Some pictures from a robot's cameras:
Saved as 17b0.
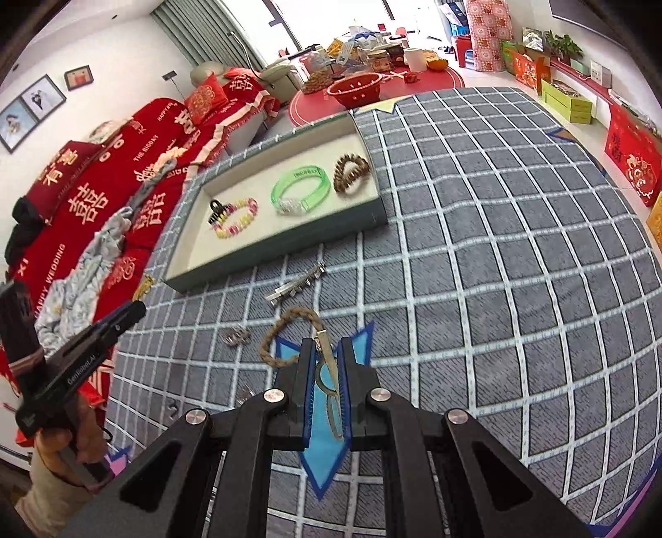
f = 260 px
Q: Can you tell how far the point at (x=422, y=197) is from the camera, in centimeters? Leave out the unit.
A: 22.6
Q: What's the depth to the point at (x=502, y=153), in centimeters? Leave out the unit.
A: 20.9
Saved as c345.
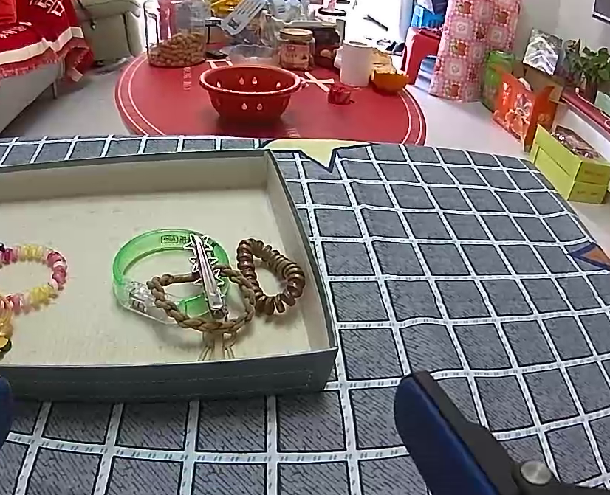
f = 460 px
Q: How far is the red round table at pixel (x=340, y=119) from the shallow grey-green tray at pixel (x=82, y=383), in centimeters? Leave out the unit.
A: 73.6
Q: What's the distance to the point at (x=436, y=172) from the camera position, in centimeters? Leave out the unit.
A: 44.6
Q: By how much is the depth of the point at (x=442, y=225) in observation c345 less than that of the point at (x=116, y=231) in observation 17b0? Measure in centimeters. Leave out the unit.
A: 47.8
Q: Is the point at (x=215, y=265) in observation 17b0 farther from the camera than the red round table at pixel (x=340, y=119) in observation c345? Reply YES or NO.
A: NO.
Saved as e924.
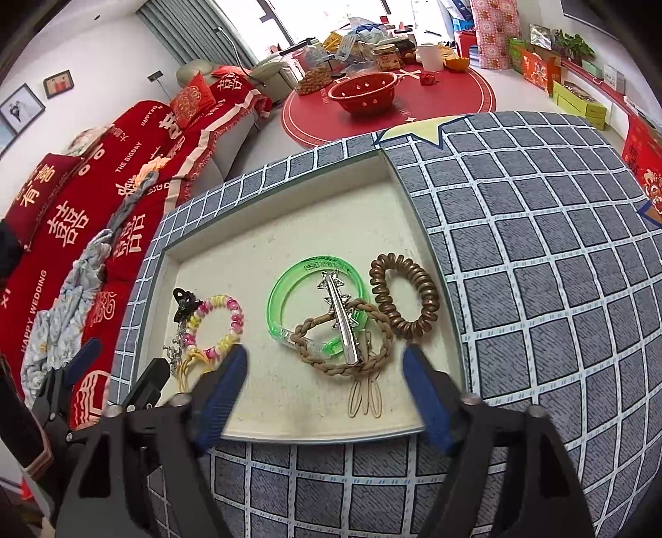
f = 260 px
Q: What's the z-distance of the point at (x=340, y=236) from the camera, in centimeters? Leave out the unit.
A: 21.1
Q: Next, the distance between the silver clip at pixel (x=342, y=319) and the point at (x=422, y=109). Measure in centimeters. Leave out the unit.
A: 56.3
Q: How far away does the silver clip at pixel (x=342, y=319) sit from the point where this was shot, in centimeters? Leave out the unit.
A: 14.8
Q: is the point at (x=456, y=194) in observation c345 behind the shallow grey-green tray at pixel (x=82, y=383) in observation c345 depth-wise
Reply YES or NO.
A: YES.
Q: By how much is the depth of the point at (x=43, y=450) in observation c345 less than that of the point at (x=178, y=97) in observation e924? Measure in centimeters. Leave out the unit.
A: 120.0
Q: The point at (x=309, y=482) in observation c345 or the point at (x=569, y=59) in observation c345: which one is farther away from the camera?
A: point at (x=569, y=59) in observation c345
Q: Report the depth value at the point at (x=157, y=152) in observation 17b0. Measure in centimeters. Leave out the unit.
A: 137.4
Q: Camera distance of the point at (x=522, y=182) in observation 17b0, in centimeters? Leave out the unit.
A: 18.3
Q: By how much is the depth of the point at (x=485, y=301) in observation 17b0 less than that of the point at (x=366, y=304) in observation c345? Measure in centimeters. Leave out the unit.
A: 13.4
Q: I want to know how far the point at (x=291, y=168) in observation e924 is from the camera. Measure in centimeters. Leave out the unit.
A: 30.5
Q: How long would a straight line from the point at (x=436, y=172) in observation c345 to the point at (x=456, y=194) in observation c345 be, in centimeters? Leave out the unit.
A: 3.9
